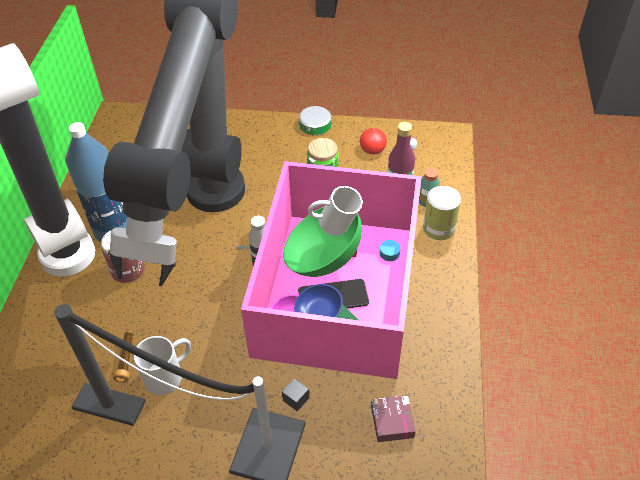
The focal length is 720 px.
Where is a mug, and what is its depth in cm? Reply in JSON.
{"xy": [163, 352], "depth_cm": 142.8}
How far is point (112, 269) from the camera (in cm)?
155.5
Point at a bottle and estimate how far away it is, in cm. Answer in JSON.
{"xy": [90, 182], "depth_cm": 151.5}
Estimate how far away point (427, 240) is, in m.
1.657
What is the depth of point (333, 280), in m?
1.583
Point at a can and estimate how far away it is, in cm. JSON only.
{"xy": [315, 120], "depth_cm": 188.2}
